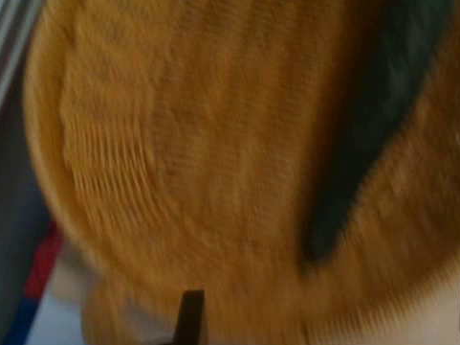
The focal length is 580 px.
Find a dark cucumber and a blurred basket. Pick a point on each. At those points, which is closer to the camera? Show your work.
Dark cucumber: pixel (378, 120), depth ≈ 31.6 cm
Blurred basket: pixel (197, 149), depth ≈ 36.0 cm
Depths: 31.6 < 36.0
Closer: dark cucumber
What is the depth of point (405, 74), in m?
0.31
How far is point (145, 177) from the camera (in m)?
0.35
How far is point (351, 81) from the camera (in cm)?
34.2
